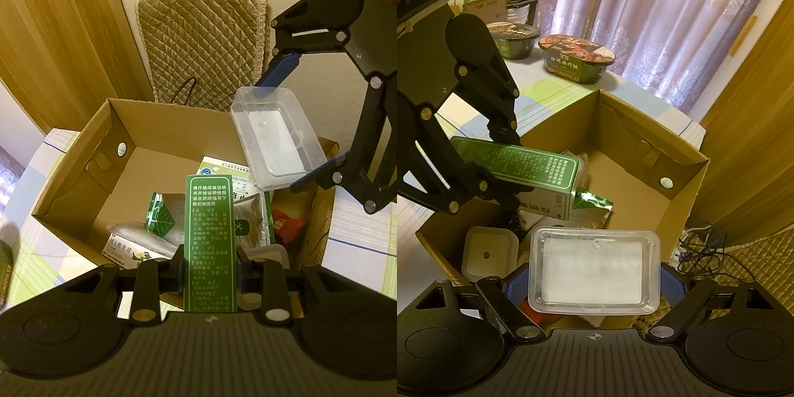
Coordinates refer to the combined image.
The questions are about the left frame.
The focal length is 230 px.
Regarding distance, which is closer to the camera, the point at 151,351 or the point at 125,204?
the point at 151,351

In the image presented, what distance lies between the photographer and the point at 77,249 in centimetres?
22.2

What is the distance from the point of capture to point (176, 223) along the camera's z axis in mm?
300

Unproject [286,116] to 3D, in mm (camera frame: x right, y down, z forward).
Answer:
(75, -71, 176)

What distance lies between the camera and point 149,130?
355 mm

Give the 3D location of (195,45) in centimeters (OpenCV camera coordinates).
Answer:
(-1.6, -47.3, 59.1)

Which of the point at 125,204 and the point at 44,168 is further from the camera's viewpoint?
the point at 44,168

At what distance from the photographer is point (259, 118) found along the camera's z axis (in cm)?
17.4

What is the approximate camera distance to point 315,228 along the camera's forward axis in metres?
0.21

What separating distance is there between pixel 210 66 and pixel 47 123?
518mm

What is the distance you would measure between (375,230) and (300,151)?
24.6 cm

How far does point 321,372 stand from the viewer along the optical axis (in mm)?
34

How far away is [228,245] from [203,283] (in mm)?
27

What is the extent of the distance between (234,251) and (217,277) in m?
0.02

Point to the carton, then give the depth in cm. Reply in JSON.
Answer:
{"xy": [73, 180], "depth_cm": 29.7}

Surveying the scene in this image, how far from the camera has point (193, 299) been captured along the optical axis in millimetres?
118

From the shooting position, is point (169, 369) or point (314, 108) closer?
point (169, 369)

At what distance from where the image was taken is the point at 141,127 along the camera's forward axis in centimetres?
35.3

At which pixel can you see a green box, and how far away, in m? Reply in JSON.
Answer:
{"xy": [209, 241], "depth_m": 0.129}
